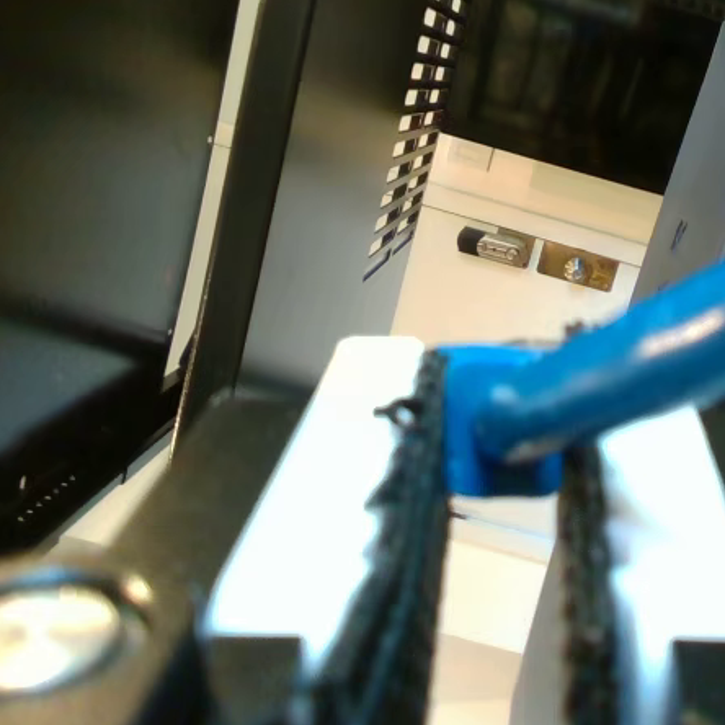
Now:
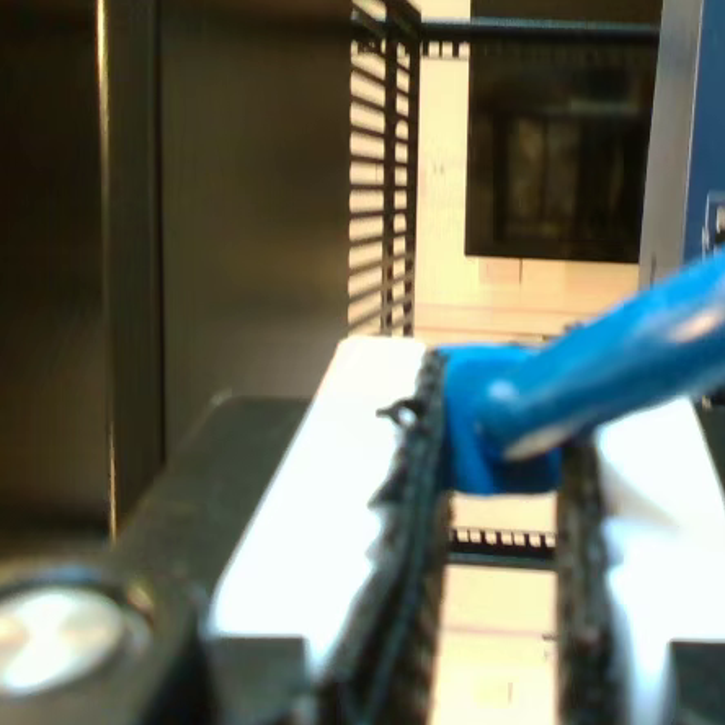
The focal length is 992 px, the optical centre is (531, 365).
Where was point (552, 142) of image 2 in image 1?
[545, 32]
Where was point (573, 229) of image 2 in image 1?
[547, 124]
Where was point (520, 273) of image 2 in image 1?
[489, 161]
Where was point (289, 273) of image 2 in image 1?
[358, 164]
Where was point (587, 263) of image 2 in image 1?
[553, 161]
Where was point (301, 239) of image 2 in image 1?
[371, 132]
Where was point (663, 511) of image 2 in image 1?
moved
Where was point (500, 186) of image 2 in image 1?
[484, 64]
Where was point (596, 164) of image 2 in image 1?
[584, 64]
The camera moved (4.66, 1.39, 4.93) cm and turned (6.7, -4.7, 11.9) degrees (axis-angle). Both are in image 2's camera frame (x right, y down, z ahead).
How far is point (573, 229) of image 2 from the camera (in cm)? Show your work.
Same point in image 1: (547, 124)
Lens distortion: small
With the camera's turn undone = (547, 124) rotated by (-6.7, 4.7, -11.9) degrees = (590, 236)
Shift in x = 590 - 573 = 17 px
Pixels from centre = 590 - 531 = 59 px
Depth = (focal length * move right - pixels from centre * move ahead) / shift = (992 * 4.66 - 59 * 4.93) / 17 = (4622.72 - 290.87) / 17 = 4331.85 / 17 = 254.8 cm
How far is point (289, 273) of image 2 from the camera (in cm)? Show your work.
Same point in image 1: (358, 164)
Lens distortion: small
With the camera's turn undone = (358, 164) rotated by (-6.7, 4.7, -11.9) degrees = (418, 314)
Shift in x = 418 - 289 = 129 px
Pixels from centre = 418 - 531 = -113 px
Depth = (focal length * move right - pixels from centre * move ahead) / shift = (992 * 4.66 - (-113) * 4.93) / 129 = (4622.72 - (-557.09)) / 129 = 5179.81 / 129 = 40.2 cm
